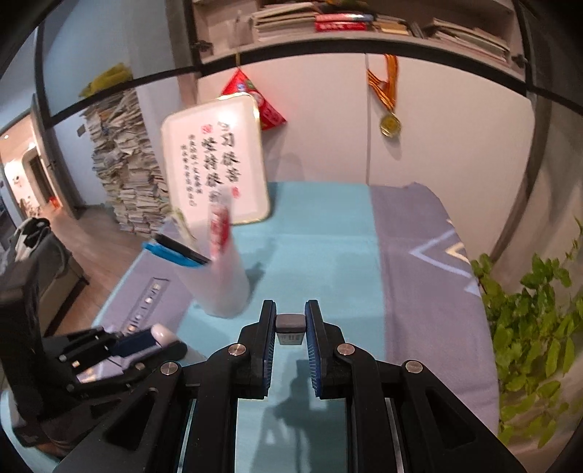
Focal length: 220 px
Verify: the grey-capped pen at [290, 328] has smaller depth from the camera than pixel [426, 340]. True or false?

true

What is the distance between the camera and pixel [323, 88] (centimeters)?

46.8 cm

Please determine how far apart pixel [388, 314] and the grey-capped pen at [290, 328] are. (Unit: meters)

0.176 m

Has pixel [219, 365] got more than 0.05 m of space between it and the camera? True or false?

true

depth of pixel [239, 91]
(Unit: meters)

0.457 m

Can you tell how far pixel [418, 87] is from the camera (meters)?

0.378 m

